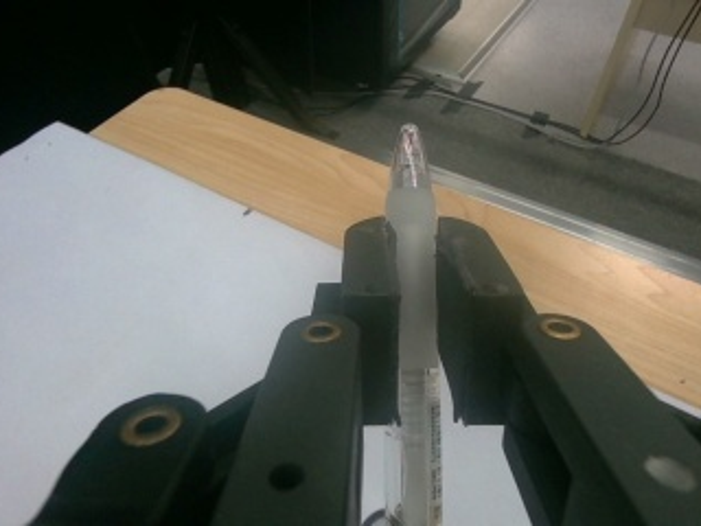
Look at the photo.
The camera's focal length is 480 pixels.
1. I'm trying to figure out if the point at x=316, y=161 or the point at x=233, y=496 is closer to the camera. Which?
The point at x=233, y=496.
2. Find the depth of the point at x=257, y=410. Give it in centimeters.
Roughly 5.9 cm.
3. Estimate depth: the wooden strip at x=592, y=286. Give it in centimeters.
Roughly 30.0 cm.
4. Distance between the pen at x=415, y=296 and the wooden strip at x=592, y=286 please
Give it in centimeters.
Roughly 25.1 cm.
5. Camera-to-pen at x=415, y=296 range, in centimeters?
Roughly 9.5 cm.
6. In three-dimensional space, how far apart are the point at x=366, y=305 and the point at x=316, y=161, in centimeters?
Roughly 32.2 cm.
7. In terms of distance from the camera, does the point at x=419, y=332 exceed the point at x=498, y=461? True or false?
False.
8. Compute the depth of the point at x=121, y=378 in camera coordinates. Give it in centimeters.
Roughly 25.9 cm.
